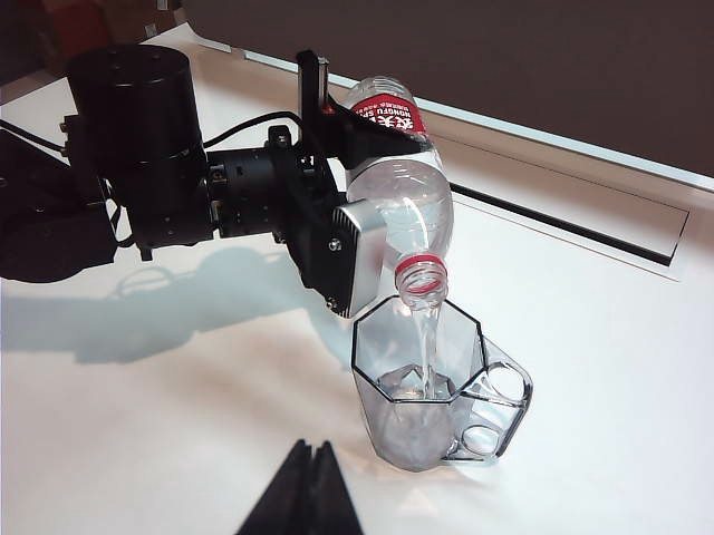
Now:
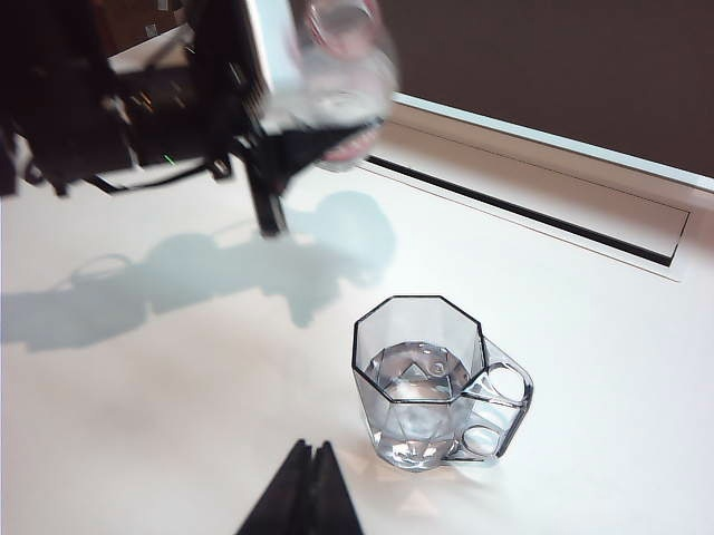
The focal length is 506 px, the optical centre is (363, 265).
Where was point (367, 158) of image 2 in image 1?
hidden
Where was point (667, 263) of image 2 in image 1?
[667, 263]
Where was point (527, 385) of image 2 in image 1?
[526, 384]
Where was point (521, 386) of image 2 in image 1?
[521, 385]
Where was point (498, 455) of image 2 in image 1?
[497, 454]
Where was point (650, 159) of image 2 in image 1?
[652, 159]
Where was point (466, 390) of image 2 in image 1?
[466, 390]
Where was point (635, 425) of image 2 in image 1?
[635, 425]
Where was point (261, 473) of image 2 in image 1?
[262, 472]
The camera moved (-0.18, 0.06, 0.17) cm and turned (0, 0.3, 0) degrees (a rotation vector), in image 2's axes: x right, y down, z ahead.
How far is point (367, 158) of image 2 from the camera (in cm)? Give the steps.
Match in image 1: hidden, so can't triangulate
Depth ≈ 62.2 cm
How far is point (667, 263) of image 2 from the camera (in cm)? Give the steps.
Match in image 1: (667, 263)
Lens distortion: small
With the camera's turn undone = (667, 263) rotated by (0, -0.3, 0) degrees = (663, 263)
Shift in x = 663 − 667 = -4 px, too small to triangulate
Depth ≈ 47.8 cm
